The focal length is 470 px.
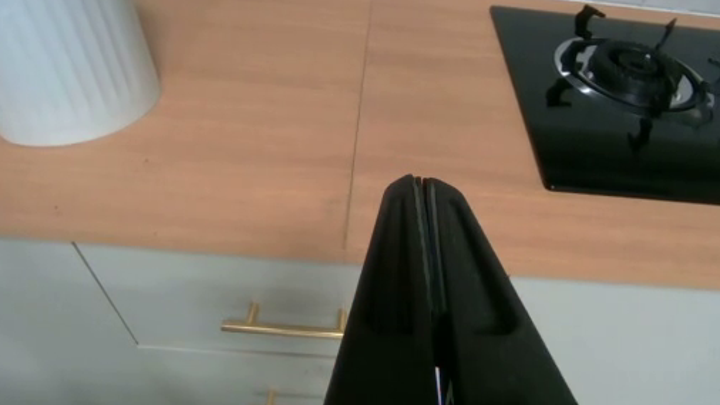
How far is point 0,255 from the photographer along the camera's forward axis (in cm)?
39.0

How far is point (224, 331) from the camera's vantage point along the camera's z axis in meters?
0.492

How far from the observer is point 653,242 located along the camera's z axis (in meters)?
0.386

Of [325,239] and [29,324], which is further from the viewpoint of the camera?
[29,324]

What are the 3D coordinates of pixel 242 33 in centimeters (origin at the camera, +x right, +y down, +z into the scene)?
(-14.6, -21.1, 59.5)

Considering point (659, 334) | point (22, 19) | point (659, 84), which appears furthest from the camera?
point (659, 84)

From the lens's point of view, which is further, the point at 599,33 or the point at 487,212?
the point at 599,33

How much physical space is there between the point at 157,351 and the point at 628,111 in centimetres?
60.3

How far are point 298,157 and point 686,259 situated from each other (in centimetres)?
35.0

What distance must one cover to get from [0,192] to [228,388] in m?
0.368

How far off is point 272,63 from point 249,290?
0.896ft

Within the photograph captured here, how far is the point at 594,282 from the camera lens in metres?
0.361

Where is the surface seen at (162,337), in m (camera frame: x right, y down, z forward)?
(-0.211, 0.146, 0.514)

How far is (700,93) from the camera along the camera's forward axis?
54.1cm

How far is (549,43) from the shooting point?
0.617 meters

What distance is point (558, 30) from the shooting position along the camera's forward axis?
2.119ft

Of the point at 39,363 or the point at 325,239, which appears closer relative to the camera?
the point at 325,239

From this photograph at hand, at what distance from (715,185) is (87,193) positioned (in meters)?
0.574

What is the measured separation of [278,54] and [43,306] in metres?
0.358

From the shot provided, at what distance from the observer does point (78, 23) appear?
0.387 m

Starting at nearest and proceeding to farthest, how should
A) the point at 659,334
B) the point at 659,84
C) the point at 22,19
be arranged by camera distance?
the point at 22,19 → the point at 659,334 → the point at 659,84

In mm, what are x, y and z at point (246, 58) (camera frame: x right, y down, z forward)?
(-130, -166, 552)

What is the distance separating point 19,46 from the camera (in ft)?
1.192
